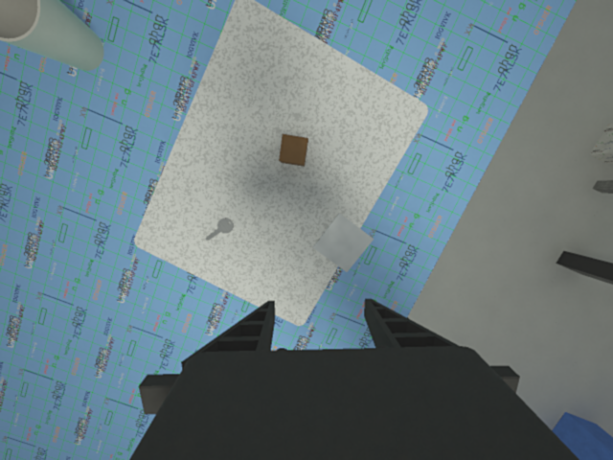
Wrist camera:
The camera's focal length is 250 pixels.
Of the pair the cup at 50,32 and the spot at pixel 608,201, the one farther out is the spot at pixel 608,201.
From the viewpoint, the spot at pixel 506,189 is farther than the key at 222,227 by approximately 81.7cm.
Between the block at 293,149 and the tile at 343,242, the greater distance from the camera belongs to the tile.
